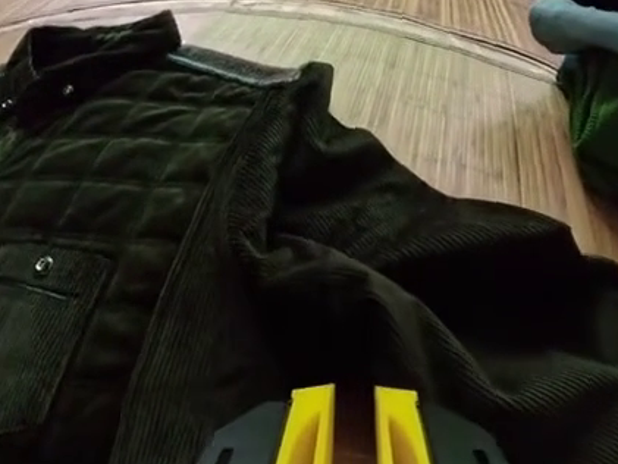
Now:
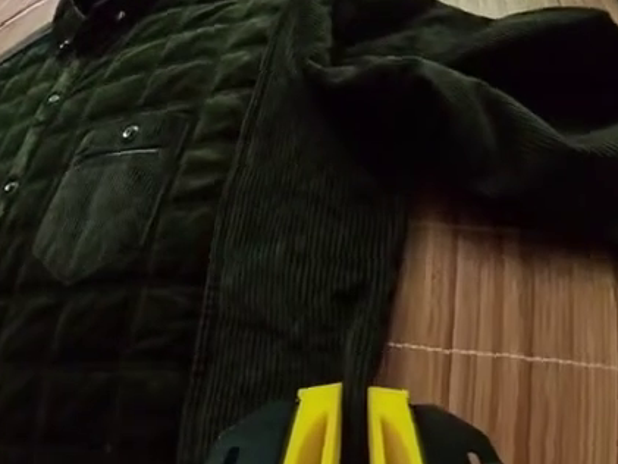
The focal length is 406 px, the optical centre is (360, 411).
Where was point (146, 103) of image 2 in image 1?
[67, 226]
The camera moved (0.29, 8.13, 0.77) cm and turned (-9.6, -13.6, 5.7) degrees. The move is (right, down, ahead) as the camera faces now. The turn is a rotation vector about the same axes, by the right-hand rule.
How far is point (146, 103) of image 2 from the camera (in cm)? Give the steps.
Same point in image 1: (67, 226)
Lens distortion: too large to triangulate
Estimated depth ~ 21.8 cm
